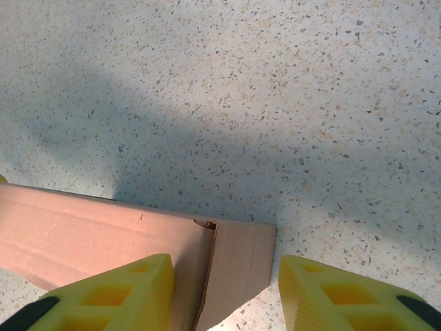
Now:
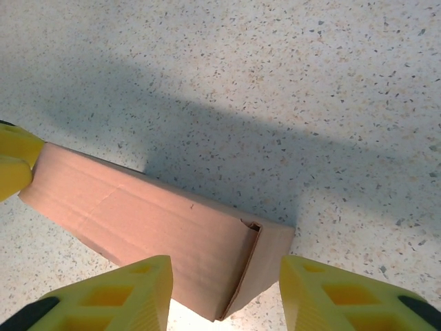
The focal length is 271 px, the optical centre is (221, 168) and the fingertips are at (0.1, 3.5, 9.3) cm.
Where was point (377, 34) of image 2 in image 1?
[429, 41]
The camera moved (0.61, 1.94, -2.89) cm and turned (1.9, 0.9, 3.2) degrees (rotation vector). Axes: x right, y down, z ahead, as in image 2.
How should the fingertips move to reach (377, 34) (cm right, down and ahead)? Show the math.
Match in image 1: (429, 41)
Lens distortion: small
Corrected for the turn = (429, 41) rotated by (-1.9, -0.9, -3.2) degrees = (412, 42)
Disparity in x = 412 - 377 = 35 px
Pixels from centre = 412 - 221 = 191 px
Depth = (focal length * move right - pixels from centre * move ahead) / disparity = (271 * 0.61 - 191 * (-2.89)) / 35 = (165.31 - (-551.99)) / 35 = 717.3 / 35 = 20.5 cm
Right of the camera ~ 12.0 cm
Down from the camera ~ -10.2 cm
Offset = (right, down, depth) - fingertips = (12.0, -10.2, 20.5) - (0.1, 3.5, 9.3) = (11.9, -13.7, 11.2) cm
Between the fingers? no
